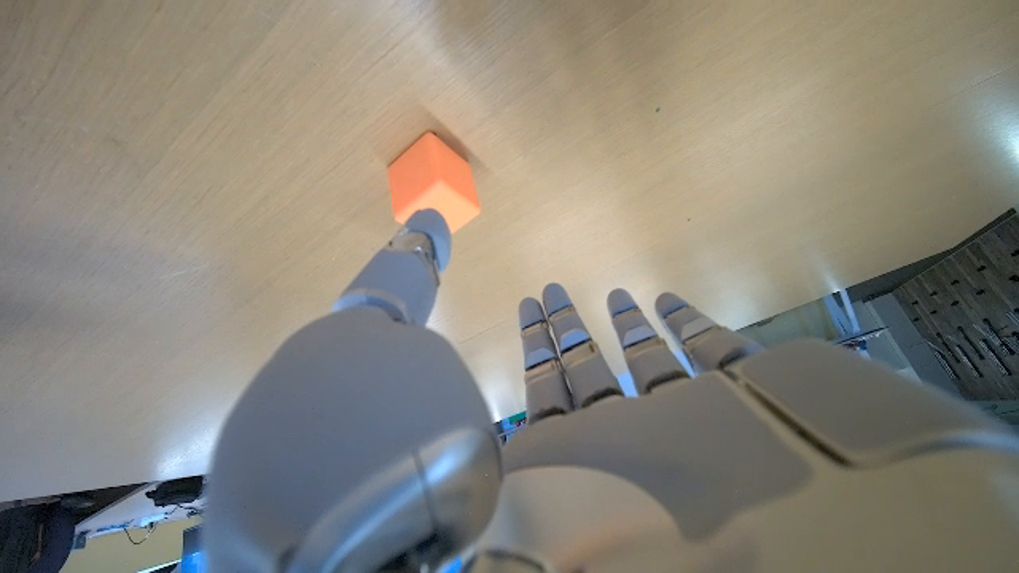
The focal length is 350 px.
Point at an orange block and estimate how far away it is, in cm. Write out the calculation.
Position in the image: (430, 180)
Endpoints: (389, 189), (472, 177)
Apparent size = √((472 - 389)² + (189 - 177)²) = 84 px
Actual size ≈ 5.4 cm
Depth = focal length × actual size / apparent size = 350 × 5.4 / 84 = 22.5 cm
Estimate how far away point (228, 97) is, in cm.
17.9
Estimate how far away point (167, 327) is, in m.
0.33
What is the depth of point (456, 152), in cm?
24.3
